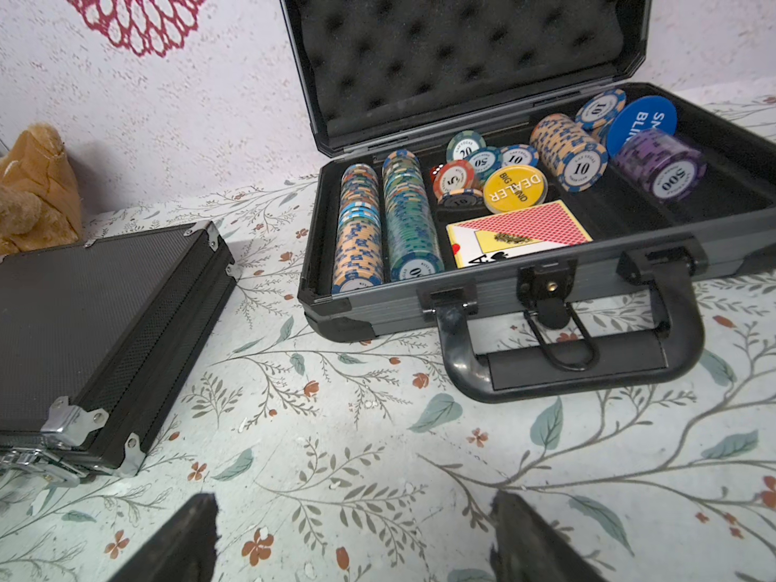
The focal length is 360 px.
Looking at this frame, should the TCP go left to align with the yellow button? True or false? Answer: false
left/right distance from the fingertips to the lid at (400, 67) Answer: 43 mm to the right or so.
How far are the fingers' ends from the handle at (652, 355)? Answer: Roughly 187 mm.
